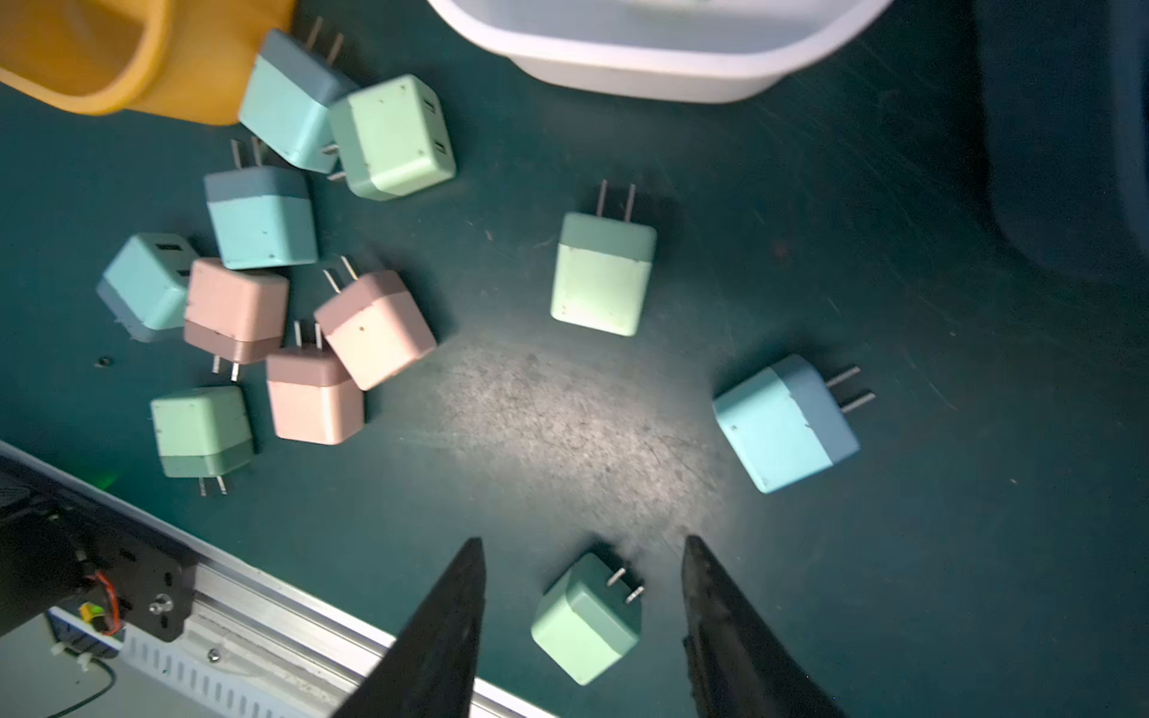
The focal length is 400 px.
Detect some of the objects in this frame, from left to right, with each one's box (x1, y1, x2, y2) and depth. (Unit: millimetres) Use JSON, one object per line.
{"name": "blue charger", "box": [96, 233, 199, 342], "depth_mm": 221}
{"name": "green charger", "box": [151, 386, 254, 496], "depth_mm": 231}
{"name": "pink charger", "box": [184, 258, 289, 381], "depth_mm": 214}
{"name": "blue charger", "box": [204, 138, 318, 270], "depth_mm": 201}
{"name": "blue charger", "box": [239, 18, 358, 174], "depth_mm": 188}
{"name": "pink charger", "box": [266, 321, 364, 445], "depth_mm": 213}
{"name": "pink charger", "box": [314, 257, 437, 391], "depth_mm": 202}
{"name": "green charger", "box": [328, 74, 456, 201], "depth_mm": 185}
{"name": "green charger", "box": [531, 553, 643, 685], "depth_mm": 203}
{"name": "green charger", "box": [551, 180, 656, 336], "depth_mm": 176}
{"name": "blue charger", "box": [714, 355, 875, 493], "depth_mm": 172}

